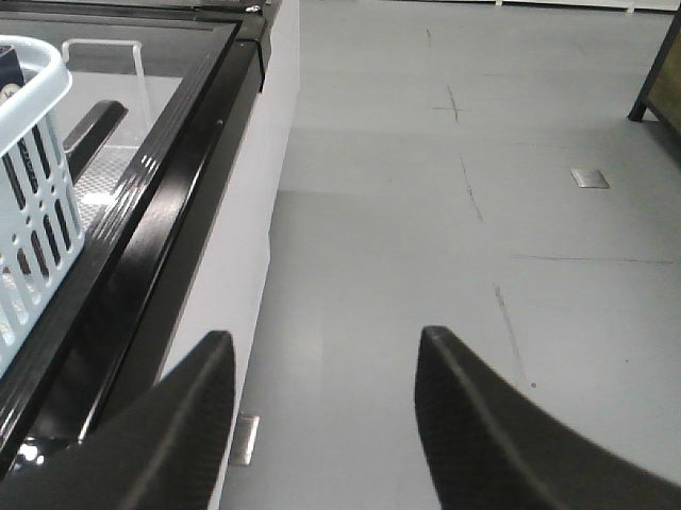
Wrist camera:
**In the actual world, the surface at (273, 461) is how far from the surface at (298, 149)? Tell me briefly.**
About 1.30m, straight-line.

**Tell me the distance from the camera to the surface at (303, 217). Tell me briefly.**
Roughly 1.79m.

**The surface at (273, 461) nearer to the lens than the surface at (298, 149)? (Y/N)**
Y

**Can you tell how far the surface at (562, 116) is from the camera? Tell me briefly.**
The camera is 2.41m from the surface at (562, 116).

**How far off is the surface at (377, 408) from the surface at (562, 116)? Tell me briefly.**
It comes to 1.80m.

**Where along the depth axis is the surface at (252, 488), counting from the camera? Tell me briefly.**
About 1.05m.

**Based on this photo, what's the distance between the surface at (303, 217) and the surface at (252, 488)? Tell me briefly.**
About 0.93m.

